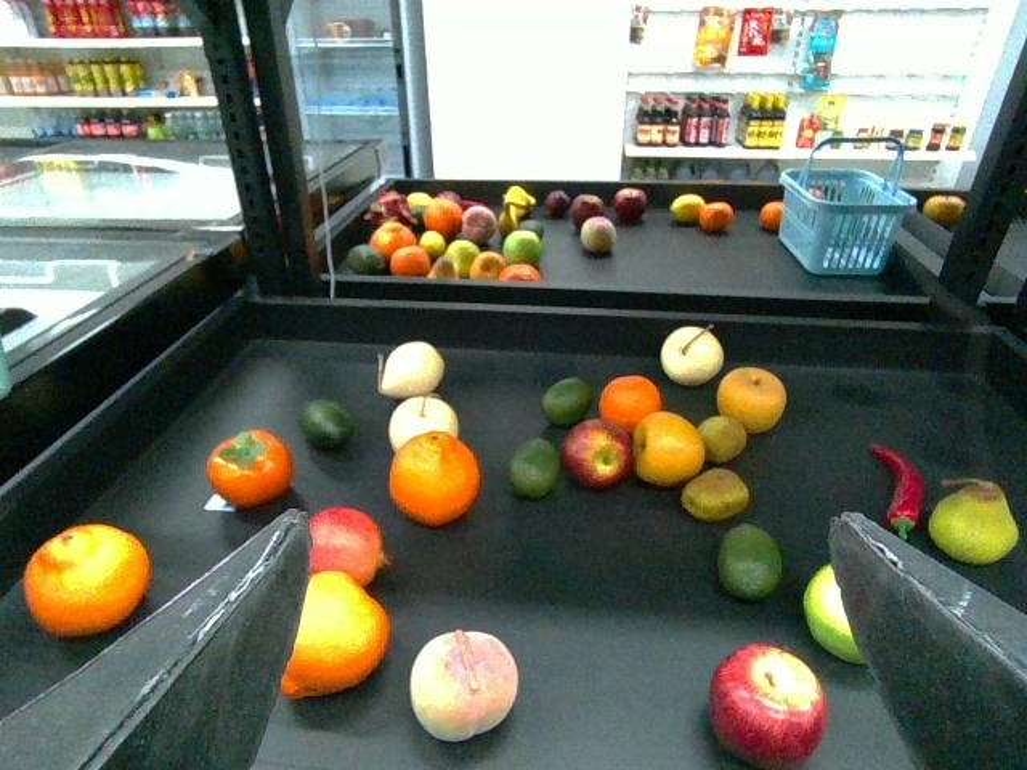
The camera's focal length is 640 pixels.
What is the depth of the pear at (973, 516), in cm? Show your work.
Actual size ≈ 9.2 cm
Opposite edges: (973, 478), (973, 565)
Size in pixels = 565 - 478 = 87 px
Distance = focal length · actual size / size in pixels = 640 · 9.2 / 87 = 67.7 cm
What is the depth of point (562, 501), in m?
0.724
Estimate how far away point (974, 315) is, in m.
0.969
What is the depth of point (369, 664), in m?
0.507
